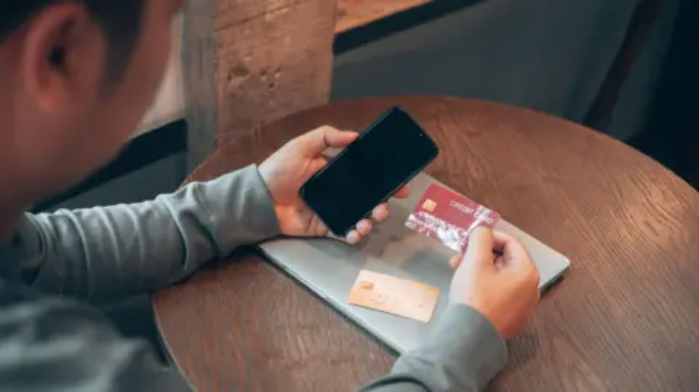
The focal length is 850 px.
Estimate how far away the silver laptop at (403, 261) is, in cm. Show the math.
Edges: (259, 245), (569, 263)
Real size ≈ 32.6 cm
Apparent size = sqrt((569 - 259)^2 + (263 - 245)^2) = 311 px
Depth = focal length * real size / apparent size = 850 * 32.6 / 311 = 89.1 cm
